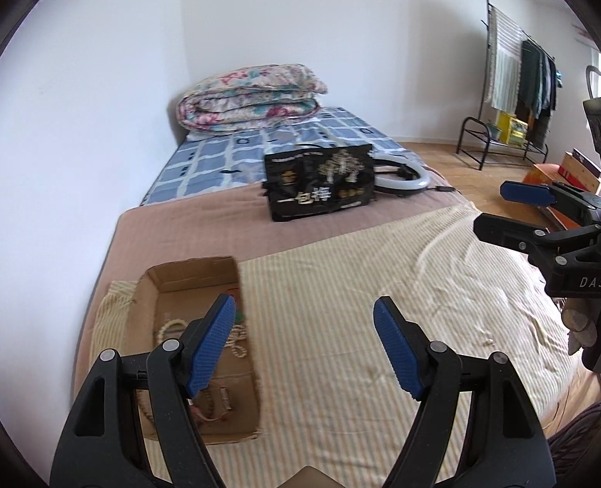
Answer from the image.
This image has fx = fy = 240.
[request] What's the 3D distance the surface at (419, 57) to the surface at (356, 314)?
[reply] 78.7 inches
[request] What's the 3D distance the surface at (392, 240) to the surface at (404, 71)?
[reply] 67.0 inches
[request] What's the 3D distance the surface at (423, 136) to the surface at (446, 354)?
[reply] 88.2 inches
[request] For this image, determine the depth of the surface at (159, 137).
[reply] 31.2 inches
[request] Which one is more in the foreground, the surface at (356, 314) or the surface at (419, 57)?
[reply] The surface at (356, 314)
